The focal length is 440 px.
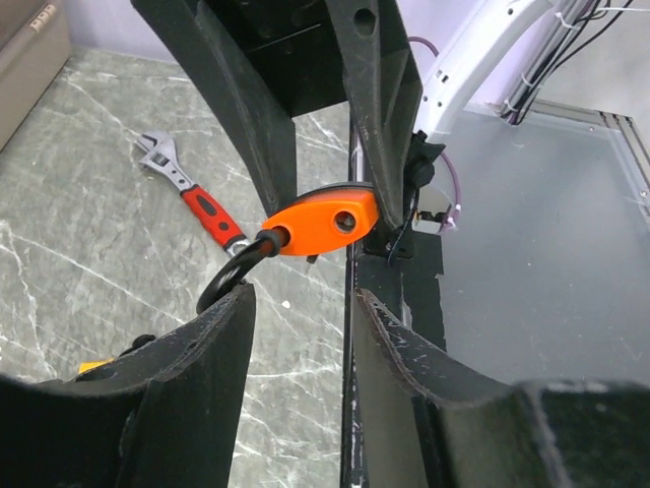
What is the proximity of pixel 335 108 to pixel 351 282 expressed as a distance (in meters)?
0.340

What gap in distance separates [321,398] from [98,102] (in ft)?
1.808

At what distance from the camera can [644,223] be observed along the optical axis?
2.426ft

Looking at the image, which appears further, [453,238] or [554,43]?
[554,43]

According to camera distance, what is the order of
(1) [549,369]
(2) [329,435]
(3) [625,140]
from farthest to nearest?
(3) [625,140] > (1) [549,369] > (2) [329,435]

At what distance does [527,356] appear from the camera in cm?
55.2

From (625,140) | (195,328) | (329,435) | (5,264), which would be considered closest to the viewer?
(195,328)

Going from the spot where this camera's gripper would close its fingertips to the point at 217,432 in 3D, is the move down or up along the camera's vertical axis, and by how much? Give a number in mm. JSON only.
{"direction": "down", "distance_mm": 24}

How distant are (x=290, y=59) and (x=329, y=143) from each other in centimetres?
50.0

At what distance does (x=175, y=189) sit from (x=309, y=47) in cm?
44.3

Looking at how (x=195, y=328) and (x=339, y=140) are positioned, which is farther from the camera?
(x=339, y=140)

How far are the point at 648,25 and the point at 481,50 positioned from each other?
598mm

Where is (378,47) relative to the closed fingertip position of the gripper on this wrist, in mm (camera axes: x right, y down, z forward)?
(28, -93, 18)

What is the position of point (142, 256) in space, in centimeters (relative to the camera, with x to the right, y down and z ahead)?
(-22.4, 1.6, 53.5)

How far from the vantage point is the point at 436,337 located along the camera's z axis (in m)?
0.540

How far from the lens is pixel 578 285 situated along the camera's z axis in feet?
2.082

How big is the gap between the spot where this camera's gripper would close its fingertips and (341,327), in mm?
393

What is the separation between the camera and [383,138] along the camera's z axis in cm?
17.9

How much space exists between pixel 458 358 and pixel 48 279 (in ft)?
1.617

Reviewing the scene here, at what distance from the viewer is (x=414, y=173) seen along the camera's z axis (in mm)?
530

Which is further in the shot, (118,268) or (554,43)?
(554,43)

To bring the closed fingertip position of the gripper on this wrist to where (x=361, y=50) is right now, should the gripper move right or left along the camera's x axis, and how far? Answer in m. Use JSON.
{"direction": "right", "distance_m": 0.022}

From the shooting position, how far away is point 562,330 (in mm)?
583

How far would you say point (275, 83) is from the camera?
8.79 inches

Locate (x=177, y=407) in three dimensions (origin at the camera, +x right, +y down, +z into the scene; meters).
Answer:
(-0.023, 0.025, 0.068)

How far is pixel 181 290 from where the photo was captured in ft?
1.707

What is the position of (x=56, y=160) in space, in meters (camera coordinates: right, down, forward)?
(-0.369, -0.115, 0.593)
